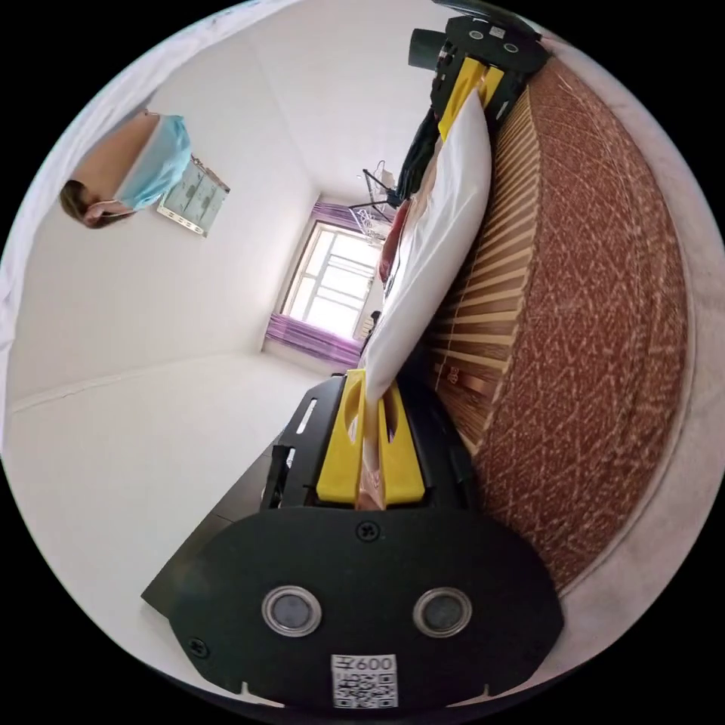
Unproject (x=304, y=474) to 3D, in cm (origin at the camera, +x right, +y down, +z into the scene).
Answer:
(-2.1, 3.6, 6.7)

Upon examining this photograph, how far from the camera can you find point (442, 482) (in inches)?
2.54

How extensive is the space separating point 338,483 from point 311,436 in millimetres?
23

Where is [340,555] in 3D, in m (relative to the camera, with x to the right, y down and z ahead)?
(-0.006, 0.046, 0.040)

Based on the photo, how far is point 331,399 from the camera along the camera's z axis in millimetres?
100

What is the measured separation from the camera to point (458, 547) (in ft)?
0.132

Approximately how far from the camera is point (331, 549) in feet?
0.136

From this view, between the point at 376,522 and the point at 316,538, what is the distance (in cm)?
1.6

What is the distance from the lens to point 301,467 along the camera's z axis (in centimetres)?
6.9

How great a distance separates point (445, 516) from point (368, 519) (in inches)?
0.84

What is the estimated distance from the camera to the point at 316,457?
73 millimetres

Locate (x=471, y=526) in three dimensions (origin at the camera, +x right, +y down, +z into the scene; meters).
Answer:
(0.029, 0.043, 0.045)

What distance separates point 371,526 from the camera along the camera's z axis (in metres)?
0.048

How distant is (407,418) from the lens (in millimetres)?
92

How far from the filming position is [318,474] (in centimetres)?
6.9
